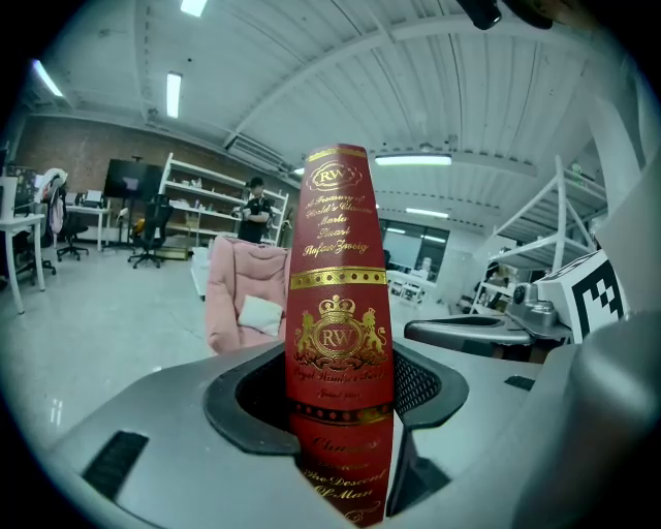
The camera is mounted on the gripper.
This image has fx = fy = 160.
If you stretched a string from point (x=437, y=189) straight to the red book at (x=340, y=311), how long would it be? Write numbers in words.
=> Four hundred thirty-four centimetres
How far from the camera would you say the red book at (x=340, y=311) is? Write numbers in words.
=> Eight centimetres
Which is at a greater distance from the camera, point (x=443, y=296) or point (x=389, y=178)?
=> Point (x=443, y=296)
